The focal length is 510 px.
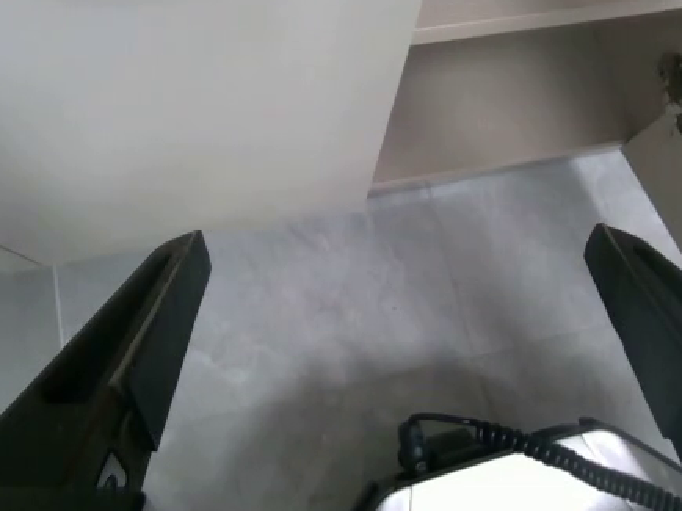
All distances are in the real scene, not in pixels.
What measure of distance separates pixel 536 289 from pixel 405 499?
0.412 meters

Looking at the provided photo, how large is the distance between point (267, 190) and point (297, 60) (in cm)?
21.5

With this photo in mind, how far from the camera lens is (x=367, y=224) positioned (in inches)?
29.50

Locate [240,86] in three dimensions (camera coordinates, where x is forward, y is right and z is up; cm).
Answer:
(34.4, -6.6, 11.2)

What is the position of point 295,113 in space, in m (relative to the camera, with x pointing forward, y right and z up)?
(0.395, -0.034, 0.109)

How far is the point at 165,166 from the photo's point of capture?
430 millimetres

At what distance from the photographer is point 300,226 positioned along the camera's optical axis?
74.4cm

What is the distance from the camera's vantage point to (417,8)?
1.015 ft

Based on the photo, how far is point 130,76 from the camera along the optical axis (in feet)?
1.006

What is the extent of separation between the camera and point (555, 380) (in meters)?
0.712

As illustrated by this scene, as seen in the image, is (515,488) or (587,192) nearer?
(515,488)

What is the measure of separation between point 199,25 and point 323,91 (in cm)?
11.4

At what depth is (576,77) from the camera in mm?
684

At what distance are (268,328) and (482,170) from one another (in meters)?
0.356

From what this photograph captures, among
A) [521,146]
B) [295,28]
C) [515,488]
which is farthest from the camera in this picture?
[521,146]

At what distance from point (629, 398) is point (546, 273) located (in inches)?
8.50

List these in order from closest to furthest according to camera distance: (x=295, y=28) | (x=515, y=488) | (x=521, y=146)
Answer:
(x=295, y=28), (x=515, y=488), (x=521, y=146)

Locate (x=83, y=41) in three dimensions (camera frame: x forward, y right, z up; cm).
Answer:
(27.2, -13.4, 11.1)

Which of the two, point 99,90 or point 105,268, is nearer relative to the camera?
point 99,90

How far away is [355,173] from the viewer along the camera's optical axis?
54.1cm

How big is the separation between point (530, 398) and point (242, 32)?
2.030 ft

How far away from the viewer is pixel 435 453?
482 millimetres
